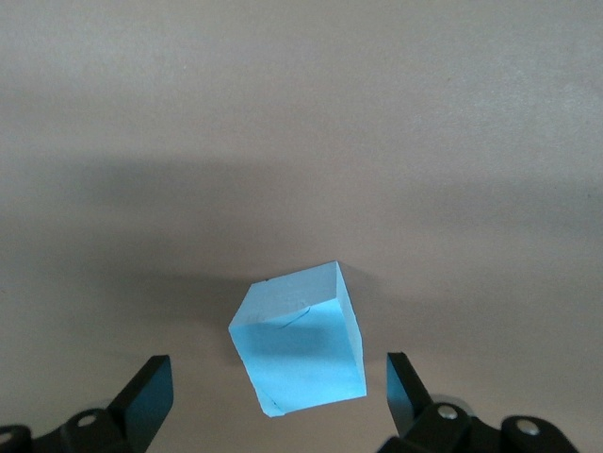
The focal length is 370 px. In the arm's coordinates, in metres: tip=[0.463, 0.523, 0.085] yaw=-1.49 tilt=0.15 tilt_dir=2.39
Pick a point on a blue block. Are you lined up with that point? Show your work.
Blue block: pixel (300, 351)
Going straight down, the gripper lands at: (287, 336)
Error right in the picture ≈ 0.007 m
Error up in the picture ≈ -0.010 m
Picture right, in the arm's axes = (cos(yaw), sin(yaw)) = (cos(-1.49), sin(-1.49)) = (0.081, -0.997)
Picture up, in the arm's axes = (-sin(yaw), cos(yaw)) = (0.997, 0.081)
Move = error right * picture right + error up * picture up = 0.007 * (0.081, -0.997) + (-0.010) * (0.997, 0.081) = (-0.009, -0.008) m
New position = tip + move = (0.463, 0.523) + (-0.009, -0.008) = (0.454, 0.515) m
Length of the move = sqrt((-0.009)^2 + (-0.008)^2) = 0.012 m
Lined up (within 0.02 m)? 0.012 < 0.02, so yes
